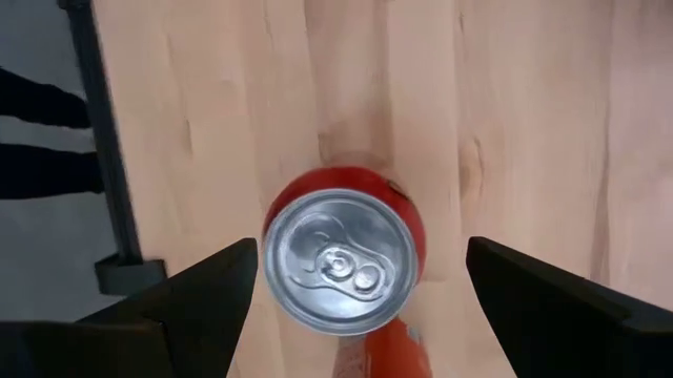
In the camera on the hand, the red can at x=342, y=264 is how much up or down from the gripper center line? Round it. Use a full sentence.
Answer:
For the arm to point straight at the red can at x=342, y=264, its up/down shift in the gripper's own frame is 1 centimeter down.
